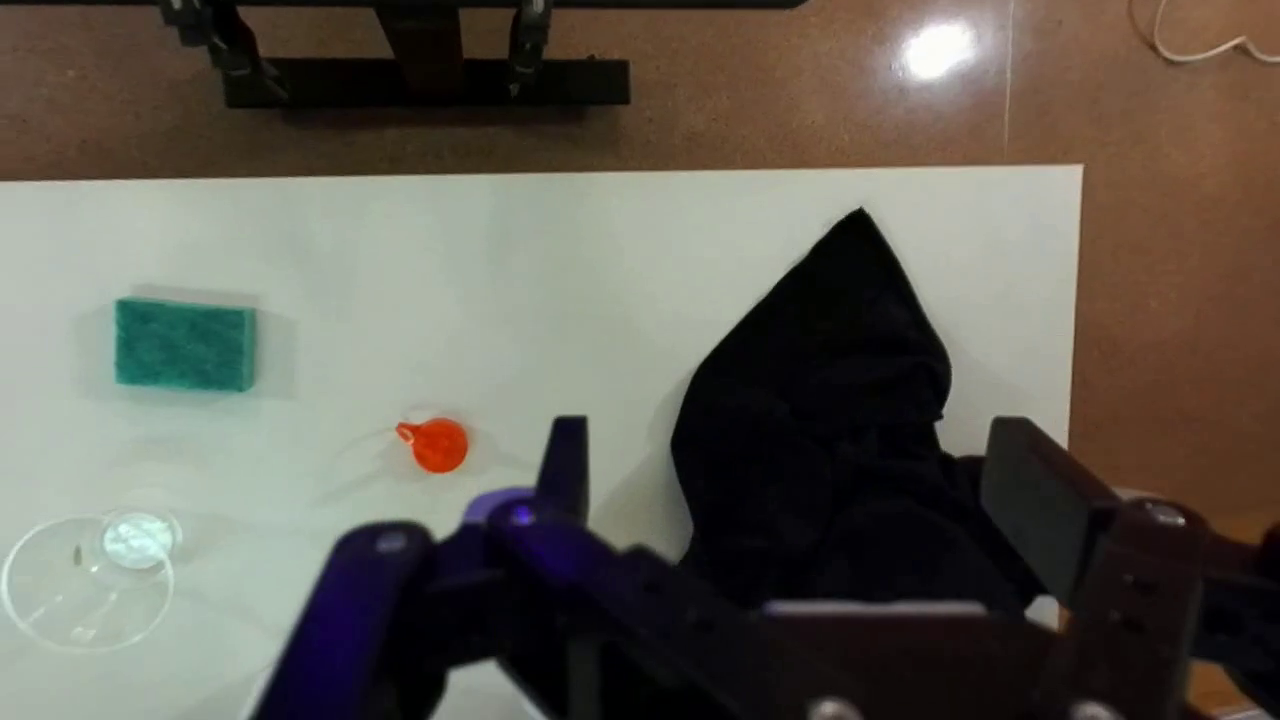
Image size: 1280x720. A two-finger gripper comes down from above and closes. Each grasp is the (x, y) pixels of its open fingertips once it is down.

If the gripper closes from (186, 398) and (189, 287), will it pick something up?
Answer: Yes

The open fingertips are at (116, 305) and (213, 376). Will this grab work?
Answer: No

